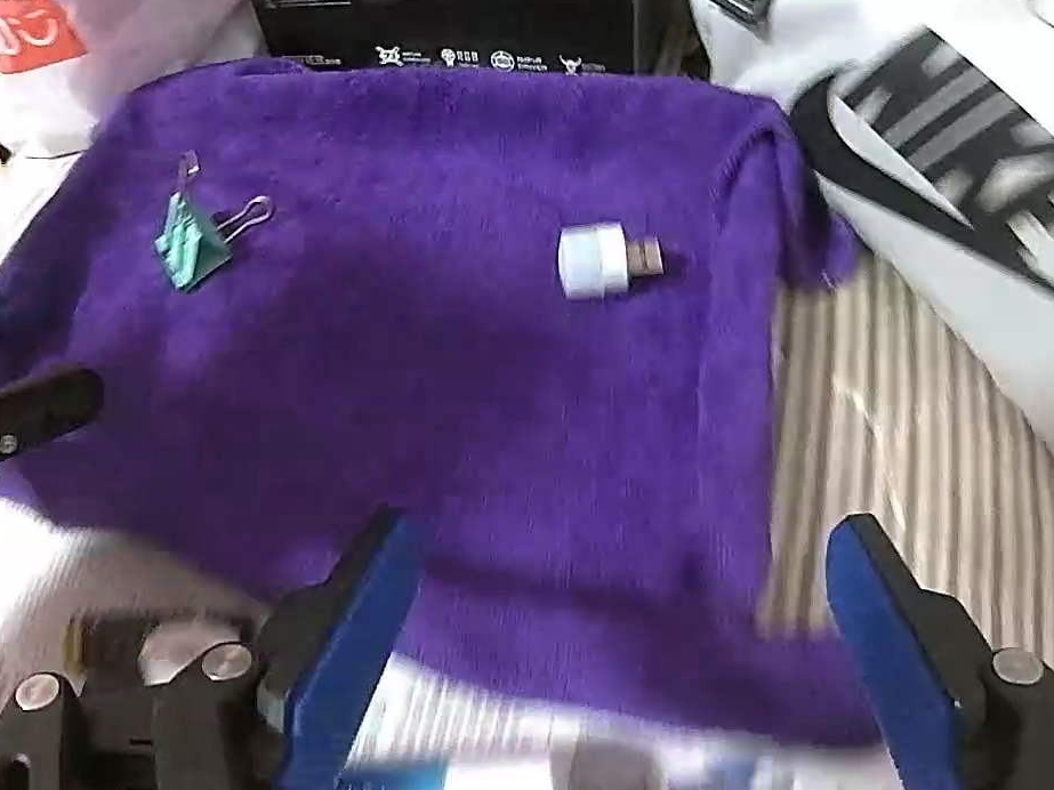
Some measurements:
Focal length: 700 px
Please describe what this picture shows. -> The picture shows a robotic gripper's view of a cluttered surface where a purple cloth is spread out with small objects on it, surrounded by other items such as a white bag with a black logo.
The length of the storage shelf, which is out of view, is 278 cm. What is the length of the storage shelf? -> The length of the storage shelf is 278 cm.
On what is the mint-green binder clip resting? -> The mint-green binder clip is resting on the purple cloth.
What is the true length of the small white USB plug near [602, 262], not its size in pixels in centimeters? Format: JSON -> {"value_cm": 4}
depth from camera for the mint-green binder clip near [191, 240]
In centimeters, please. Format: JSON -> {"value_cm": 25}
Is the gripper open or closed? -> The gripper is open.
